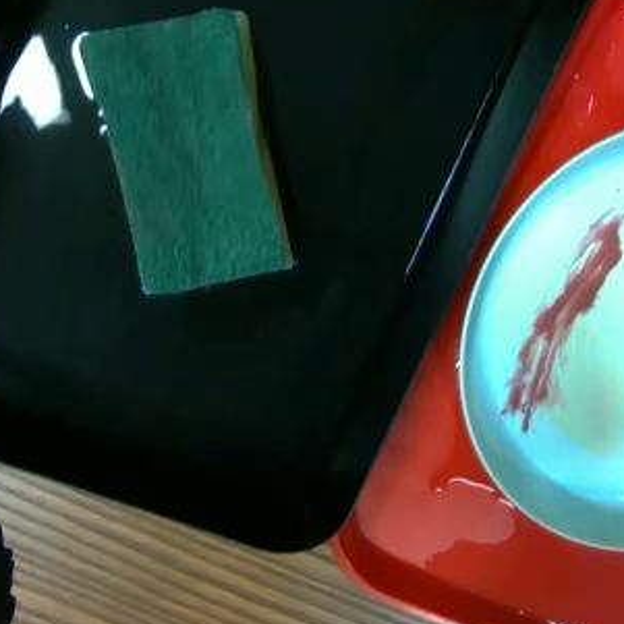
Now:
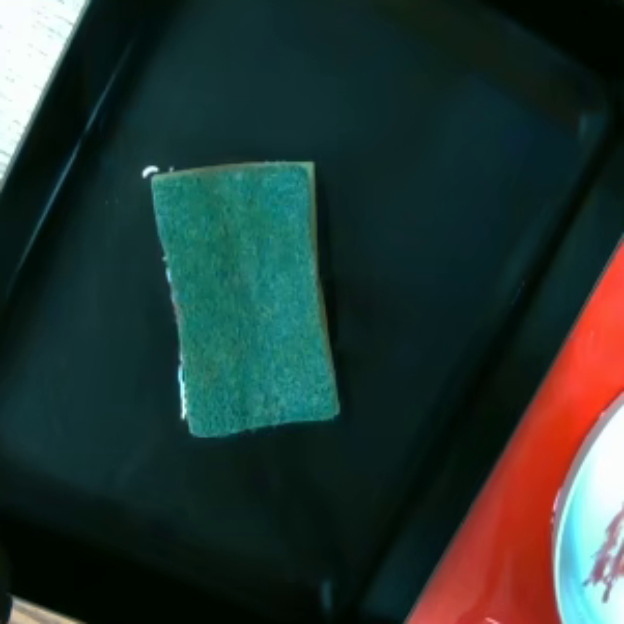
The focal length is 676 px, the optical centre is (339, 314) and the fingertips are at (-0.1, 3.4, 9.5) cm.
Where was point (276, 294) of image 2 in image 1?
[216, 147]
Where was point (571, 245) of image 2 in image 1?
[513, 86]
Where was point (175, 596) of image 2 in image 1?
[153, 462]
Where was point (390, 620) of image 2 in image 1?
[354, 473]
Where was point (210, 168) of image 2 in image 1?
[138, 23]
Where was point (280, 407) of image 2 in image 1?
[231, 261]
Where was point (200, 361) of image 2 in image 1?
[146, 220]
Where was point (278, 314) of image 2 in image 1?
[220, 166]
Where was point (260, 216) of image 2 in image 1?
[193, 67]
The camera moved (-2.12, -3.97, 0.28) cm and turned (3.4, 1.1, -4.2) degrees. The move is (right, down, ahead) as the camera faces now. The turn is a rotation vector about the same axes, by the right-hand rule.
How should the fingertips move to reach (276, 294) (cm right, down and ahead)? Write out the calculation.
Same point in image 1: (216, 147)
Lens distortion: small
Corrected for the turn = (216, 147) rotated by (-3.4, -1.1, 4.2) degrees = (215, 180)
Parallax in y = 180 - 294 = -114 px
Pixels from centre = 180 - 314 = -134 px
Depth = (focal length * move down - pixels from centre * move ahead) / parallax = (676 * (-3.97) - (-134) * 0.28) / (-114) = (-2683.72 - (-37.52)) / (-114) = -2646.2 / (-114) = 23.2 cm
Right of the camera = (x - centre x) * depth / focal length = (276 - 339) * 23.2 / 676 = -2.2 cm
Down from the camera = (y - centre y) * depth / focal length = (294 - 314) * 23.2 / 676 = -0.7 cm
From the fingertips = (right, down, depth) - fingertips = (-2.2, -0.7, 23.2) - (-0.1, 3.4, 9.5) = (-2.1, -4.1, 13.7) cm
Is that point where the fingertips would close? no
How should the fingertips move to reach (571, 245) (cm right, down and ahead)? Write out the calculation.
Same point in image 1: (513, 86)
Lens distortion: small
Corrected for the turn = (513, 86) rotated by (-3.4, -1.1, 4.2) degrees = (511, 143)
Parallax in y = 143 - 245 = -102 px
Pixels from centre = 143 - 314 = -171 px
Depth = (focal length * move down - pixels from centre * move ahead) / parallax = (676 * (-3.97) - (-171) * 0.28) / (-102) = (-2683.72 - (-47.88)) / (-102) = -2635.84 / (-102) = 25.8 cm
Right of the camera = (x - centre x) * depth / focal length = (571 - 339) * 25.8 / 676 = 8.9 cm
Down from the camera = (y - centre y) * depth / focal length = (245 - 314) * 25.8 / 676 = -2.6 cm
From the fingertips = (right, down, depth) - fingertips = (8.9, -2.6, 25.8) - (-0.1, 3.4, 9.5) = (9.0, -6.0, 16.3) cm
Is that point where the fingertips would close? no
